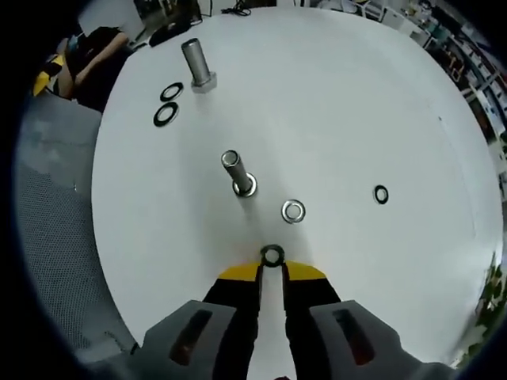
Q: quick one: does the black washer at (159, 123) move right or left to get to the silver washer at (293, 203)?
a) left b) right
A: b
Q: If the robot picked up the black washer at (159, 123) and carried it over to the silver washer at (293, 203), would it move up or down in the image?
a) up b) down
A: b
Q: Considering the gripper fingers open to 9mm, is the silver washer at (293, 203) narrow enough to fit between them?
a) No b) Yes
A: a
